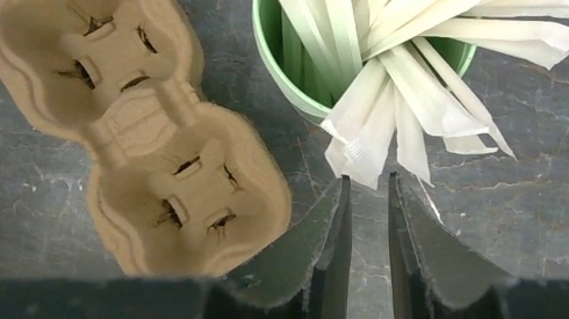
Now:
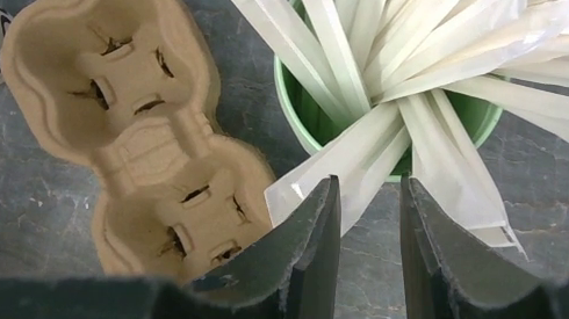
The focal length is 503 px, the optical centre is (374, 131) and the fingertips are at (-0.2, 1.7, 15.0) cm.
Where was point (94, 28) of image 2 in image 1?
[74, 7]
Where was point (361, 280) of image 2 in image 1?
[356, 241]
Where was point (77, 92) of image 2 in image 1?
[62, 71]
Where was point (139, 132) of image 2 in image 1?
[127, 104]
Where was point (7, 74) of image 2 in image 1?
out of view
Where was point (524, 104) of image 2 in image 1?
[494, 36]
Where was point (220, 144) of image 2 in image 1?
[207, 111]
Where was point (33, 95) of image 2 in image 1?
[19, 75]
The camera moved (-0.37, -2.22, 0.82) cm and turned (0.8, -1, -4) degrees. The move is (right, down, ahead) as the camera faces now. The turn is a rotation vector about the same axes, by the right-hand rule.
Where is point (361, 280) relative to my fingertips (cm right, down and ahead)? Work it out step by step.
In image 1: (356, 241)
Lens distortion: small
Without the rotation = (356, 241) rotated by (-0.8, 1, 4) degrees = (357, 247)
Parallax in y = 247 − 280 = -33 px
Pixels from centre = 247 − 131 = 116 px
Depth = (focal length × move down − pixels from centre × move ahead) / parallax = (503 × (-2.22) − 116 × 0.82) / (-33) = (-1116.66 − 95.12) / (-33) = -1211.78 / (-33) = 36.7 cm
Right of the camera = (x − centre x) × depth / focal length = (361 − 374) × 36.7 / 503 = -0.9 cm
Down from the camera = (y − centre y) × depth / focal length = (280 − 131) × 36.7 / 503 = 10.9 cm
Offset = (right, down, depth) − fingertips = (-0.9, 10.9, 36.7) − (-0.2, 1.7, 15.0) = (-0.7, 9.2, 21.7) cm
If I closed now, would that point be between the fingertips? no
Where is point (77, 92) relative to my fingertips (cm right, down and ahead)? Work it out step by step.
In image 1: (62, 71)
Lens distortion: small
Without the rotation = (62, 71) rotated by (-0.8, 1, 4) degrees = (79, 58)
Parallax in y = 58 − 92 = -34 px
Pixels from centre = 58 − 131 = -73 px
Depth = (focal length × move down − pixels from centre × move ahead) / parallax = (503 × (-2.22) − (-73) × 0.82) / (-34) = (-1116.66 − (-59.86)) / (-34) = -1056.8 / (-34) = 31.1 cm
Right of the camera ≈ -18.5 cm
Down from the camera ≈ -2.5 cm
Offset = (right, down, depth) − fingertips = (-18.5, -2.5, 31.1) − (-0.2, 1.7, 15.0) = (-18.3, -4.2, 16.1) cm
If I closed now, would that point be between the fingertips? no
